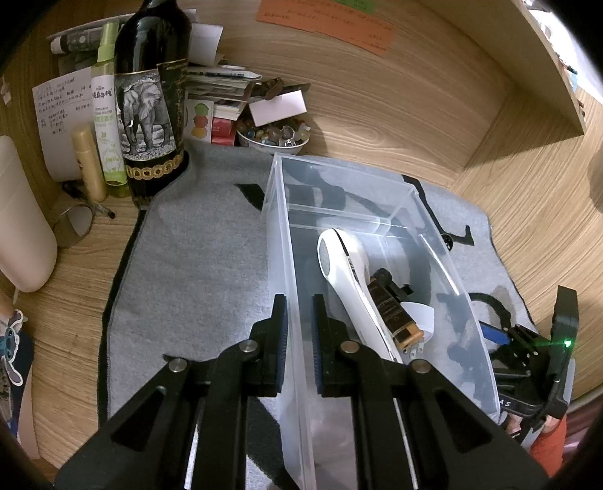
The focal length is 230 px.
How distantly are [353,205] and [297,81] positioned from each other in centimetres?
22.3

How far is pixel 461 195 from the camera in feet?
1.517

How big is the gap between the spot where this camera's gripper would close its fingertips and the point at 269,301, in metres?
0.067

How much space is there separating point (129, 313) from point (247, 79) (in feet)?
0.835

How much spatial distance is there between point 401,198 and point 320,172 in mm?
103

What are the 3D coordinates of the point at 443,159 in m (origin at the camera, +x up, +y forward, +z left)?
(0.193, 0.433, -0.324)

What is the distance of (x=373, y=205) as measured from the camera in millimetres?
252

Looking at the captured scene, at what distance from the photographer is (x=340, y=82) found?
0.990 feet

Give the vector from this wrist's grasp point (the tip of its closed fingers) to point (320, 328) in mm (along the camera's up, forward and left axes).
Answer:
(1, -43, -8)

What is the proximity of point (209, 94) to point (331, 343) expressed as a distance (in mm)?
258

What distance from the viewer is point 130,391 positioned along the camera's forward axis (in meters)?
0.107

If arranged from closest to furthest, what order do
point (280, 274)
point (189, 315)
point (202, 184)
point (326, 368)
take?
point (326, 368), point (280, 274), point (189, 315), point (202, 184)

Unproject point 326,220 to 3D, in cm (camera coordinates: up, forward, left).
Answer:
(2.6, 25.8, -2.7)

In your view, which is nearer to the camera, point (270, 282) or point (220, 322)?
point (220, 322)

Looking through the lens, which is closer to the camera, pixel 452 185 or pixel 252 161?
pixel 252 161

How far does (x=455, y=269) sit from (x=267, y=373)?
0.182m

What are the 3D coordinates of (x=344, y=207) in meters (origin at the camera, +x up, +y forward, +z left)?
(0.040, 0.250, -0.047)

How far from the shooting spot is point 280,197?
0.533ft

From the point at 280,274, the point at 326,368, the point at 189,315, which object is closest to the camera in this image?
the point at 326,368

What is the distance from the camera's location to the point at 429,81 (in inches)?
11.57

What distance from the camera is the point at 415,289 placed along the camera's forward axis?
0.218m

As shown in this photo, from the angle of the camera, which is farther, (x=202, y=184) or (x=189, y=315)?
(x=202, y=184)

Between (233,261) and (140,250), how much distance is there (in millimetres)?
92

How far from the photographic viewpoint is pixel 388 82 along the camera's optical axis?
0.302 metres

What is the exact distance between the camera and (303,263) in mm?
222

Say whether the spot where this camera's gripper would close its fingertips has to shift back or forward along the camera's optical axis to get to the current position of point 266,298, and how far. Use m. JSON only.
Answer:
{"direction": "forward", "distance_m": 0.060}

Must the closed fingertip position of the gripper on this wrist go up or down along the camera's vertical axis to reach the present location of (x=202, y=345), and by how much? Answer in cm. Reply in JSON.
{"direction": "down", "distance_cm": 4.1}
